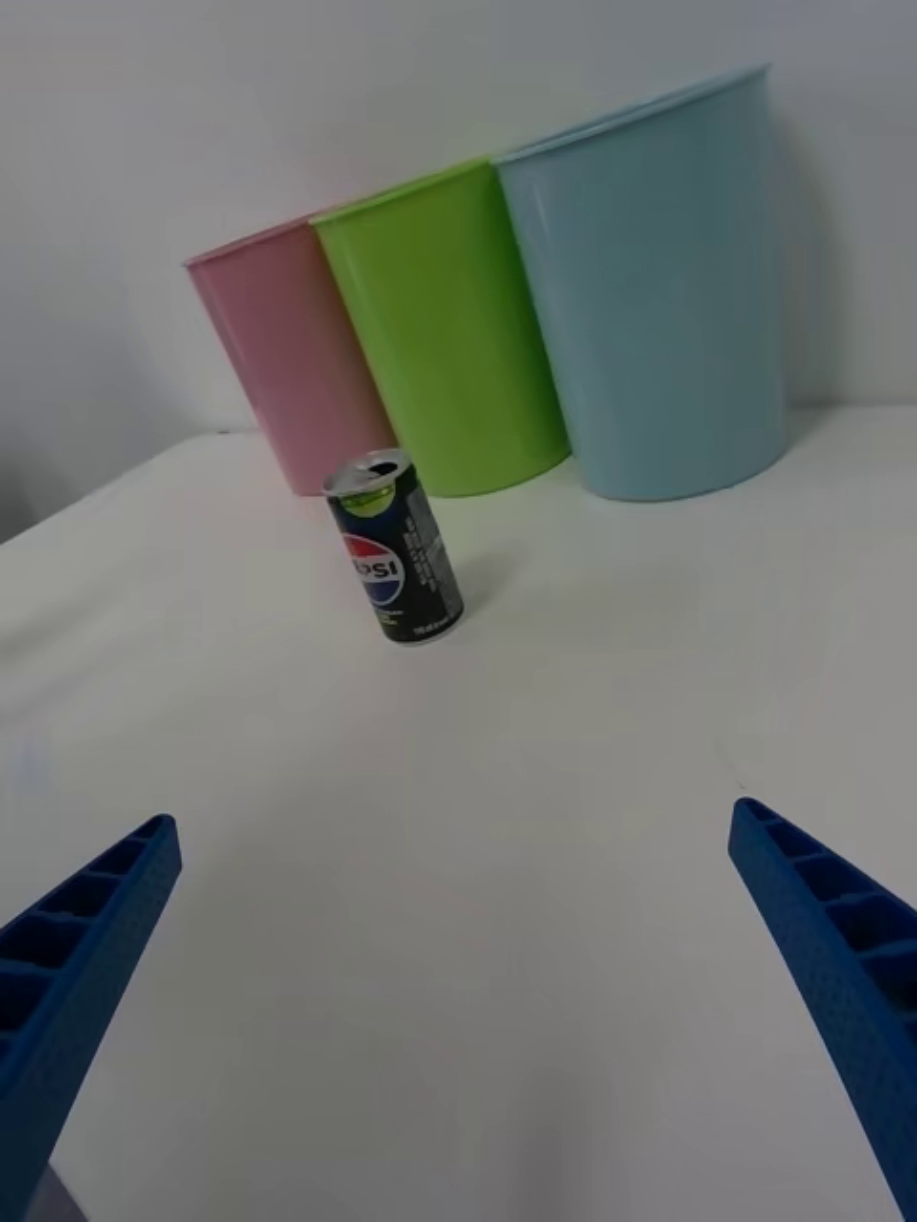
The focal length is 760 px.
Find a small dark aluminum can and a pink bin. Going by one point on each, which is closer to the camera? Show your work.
Small dark aluminum can: pixel (394, 547), depth: about 40.9 cm
Pink bin: pixel (291, 354), depth: about 63.1 cm
Compare the depths: 40.9 < 63.1
Closer: small dark aluminum can
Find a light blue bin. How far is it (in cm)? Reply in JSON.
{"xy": [658, 283], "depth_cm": 42.4}
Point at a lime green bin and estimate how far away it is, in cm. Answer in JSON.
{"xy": [438, 325], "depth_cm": 52.6}
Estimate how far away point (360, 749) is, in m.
0.38
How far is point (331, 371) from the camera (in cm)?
63.7
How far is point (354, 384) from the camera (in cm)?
64.6
